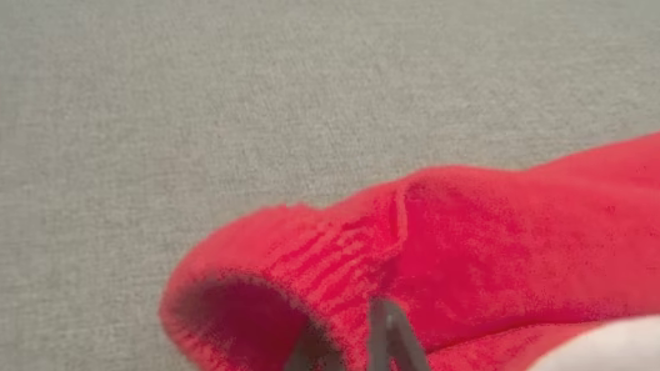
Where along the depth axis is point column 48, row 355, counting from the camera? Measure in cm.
14.1
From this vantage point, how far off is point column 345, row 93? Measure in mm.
228
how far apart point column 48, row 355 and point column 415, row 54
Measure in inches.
7.0
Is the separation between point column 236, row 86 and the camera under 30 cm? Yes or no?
yes
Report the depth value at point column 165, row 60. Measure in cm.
23.8
